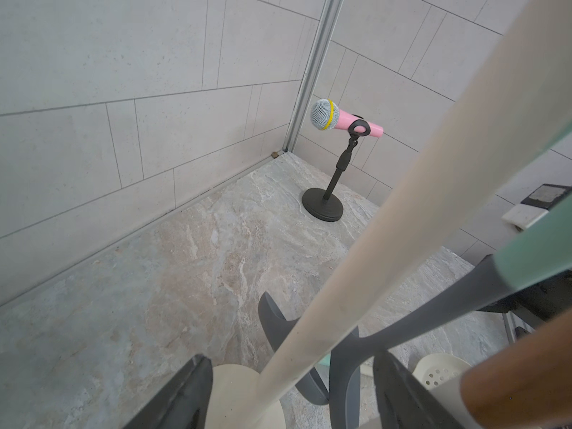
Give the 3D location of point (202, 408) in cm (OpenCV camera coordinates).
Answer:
(-2.9, 6.3, 8.2)

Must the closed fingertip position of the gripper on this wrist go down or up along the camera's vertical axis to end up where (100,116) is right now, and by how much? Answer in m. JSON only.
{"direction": "up", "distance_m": 0.165}

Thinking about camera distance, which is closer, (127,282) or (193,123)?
(127,282)

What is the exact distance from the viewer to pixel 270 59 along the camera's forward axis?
0.522m

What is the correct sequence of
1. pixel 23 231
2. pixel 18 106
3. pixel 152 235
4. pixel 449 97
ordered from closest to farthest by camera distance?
pixel 18 106 < pixel 23 231 < pixel 152 235 < pixel 449 97

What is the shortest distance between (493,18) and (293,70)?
16.92 inches

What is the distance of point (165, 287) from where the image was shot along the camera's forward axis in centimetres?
35.8

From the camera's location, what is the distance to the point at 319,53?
66.2cm

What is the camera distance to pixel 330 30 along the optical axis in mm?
637

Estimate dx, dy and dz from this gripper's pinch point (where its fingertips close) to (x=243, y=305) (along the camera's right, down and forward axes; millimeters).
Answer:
(-70, 80, 279)

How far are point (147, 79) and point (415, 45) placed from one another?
0.587 m

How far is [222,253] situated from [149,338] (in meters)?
0.160

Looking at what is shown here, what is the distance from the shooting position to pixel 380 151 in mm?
711

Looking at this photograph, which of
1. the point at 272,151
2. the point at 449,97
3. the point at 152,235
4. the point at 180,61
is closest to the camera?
the point at 180,61

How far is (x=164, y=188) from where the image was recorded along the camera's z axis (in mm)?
449

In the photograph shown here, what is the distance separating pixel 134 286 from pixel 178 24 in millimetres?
336

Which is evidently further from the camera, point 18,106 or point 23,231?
point 23,231

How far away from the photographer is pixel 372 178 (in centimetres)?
75.5

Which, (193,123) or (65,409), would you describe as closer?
(65,409)

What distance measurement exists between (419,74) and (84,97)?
0.665m

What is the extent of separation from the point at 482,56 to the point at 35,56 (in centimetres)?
74.4

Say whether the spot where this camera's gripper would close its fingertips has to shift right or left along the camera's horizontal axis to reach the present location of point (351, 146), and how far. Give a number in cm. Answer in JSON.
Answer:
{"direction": "right", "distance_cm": 14.0}

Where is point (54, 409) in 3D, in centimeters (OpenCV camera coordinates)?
(-23.1, 18.2, 24.0)

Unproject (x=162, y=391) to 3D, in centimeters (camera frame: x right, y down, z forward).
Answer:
(-3.7, 5.0, 7.1)

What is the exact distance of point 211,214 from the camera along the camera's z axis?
19.19 inches

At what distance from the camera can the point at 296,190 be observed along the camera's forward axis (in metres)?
0.643

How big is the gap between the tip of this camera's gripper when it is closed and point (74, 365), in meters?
0.312
